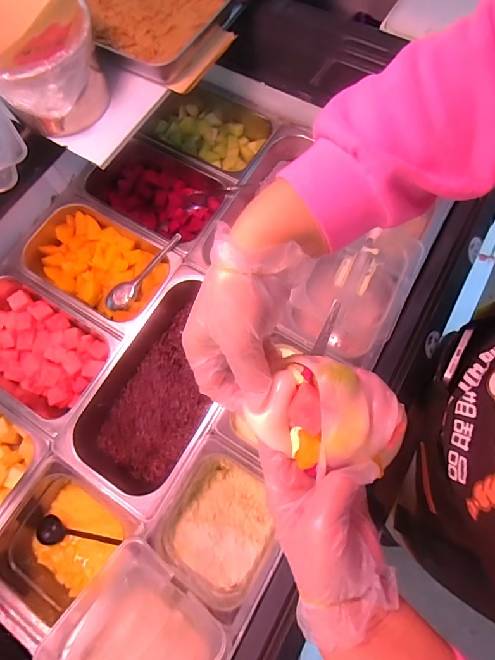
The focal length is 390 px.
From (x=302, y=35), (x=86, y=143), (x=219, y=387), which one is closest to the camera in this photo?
(x=219, y=387)

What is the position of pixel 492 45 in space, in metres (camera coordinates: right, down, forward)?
(0.149, -0.174, 0.216)

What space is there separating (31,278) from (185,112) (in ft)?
1.463

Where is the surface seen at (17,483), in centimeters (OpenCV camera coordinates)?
(-31.8, 20.7, 56.6)

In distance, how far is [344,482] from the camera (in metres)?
0.294

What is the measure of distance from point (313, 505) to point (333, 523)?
1.8 cm

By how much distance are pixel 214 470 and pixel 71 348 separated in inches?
12.02

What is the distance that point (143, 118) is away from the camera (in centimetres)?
50.4

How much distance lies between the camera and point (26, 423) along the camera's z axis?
0.579 meters

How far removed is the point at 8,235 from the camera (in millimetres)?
659

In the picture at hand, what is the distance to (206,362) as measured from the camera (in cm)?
30.5

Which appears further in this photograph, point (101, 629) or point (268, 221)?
point (101, 629)

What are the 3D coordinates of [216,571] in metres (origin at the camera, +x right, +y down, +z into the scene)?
(-0.042, 0.315, 0.559)

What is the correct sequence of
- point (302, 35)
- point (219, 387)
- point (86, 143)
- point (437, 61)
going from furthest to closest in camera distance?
point (302, 35) → point (86, 143) → point (219, 387) → point (437, 61)

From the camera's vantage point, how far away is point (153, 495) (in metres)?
0.543

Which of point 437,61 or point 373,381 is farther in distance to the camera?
point 373,381

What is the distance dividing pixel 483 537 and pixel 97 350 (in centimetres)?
55.5

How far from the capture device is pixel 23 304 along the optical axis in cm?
65.8

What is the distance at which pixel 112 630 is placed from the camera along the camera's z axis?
0.508m

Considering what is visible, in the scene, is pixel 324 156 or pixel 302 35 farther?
pixel 302 35

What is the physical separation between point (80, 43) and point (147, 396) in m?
0.491

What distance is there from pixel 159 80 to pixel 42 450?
21.28 inches

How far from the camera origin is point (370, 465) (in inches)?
12.06
